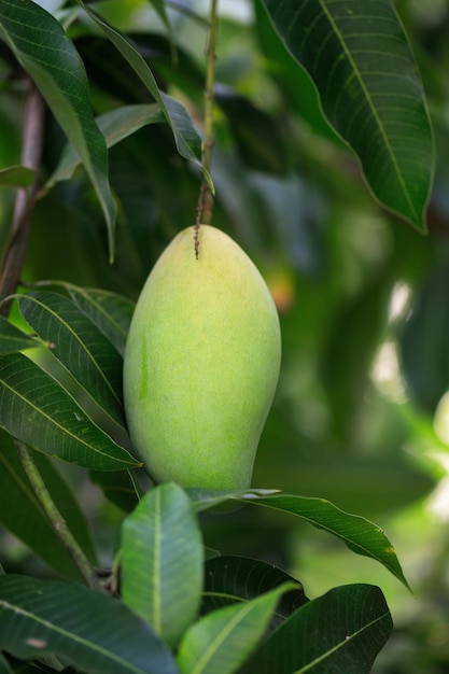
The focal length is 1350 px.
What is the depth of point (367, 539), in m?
0.69
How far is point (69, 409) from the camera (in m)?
0.71
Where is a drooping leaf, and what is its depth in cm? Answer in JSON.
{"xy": [320, 519], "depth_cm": 68.5}
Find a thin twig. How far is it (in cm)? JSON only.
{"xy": [57, 518], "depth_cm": 68.2}
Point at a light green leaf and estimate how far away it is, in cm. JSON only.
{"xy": [163, 561], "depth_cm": 59.1}
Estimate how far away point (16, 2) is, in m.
0.71
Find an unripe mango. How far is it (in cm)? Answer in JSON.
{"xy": [201, 363], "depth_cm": 70.7}
